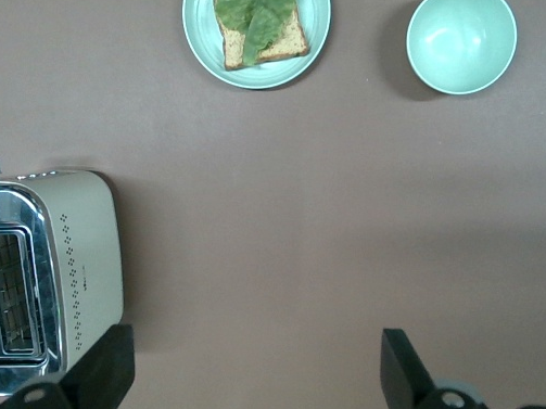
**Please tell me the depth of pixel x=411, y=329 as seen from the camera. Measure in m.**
0.630 m.

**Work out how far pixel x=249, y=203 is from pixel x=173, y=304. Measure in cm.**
19.9 cm.

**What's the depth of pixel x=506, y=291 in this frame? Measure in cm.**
60.9 cm.

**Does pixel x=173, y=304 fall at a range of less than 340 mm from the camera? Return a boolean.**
False

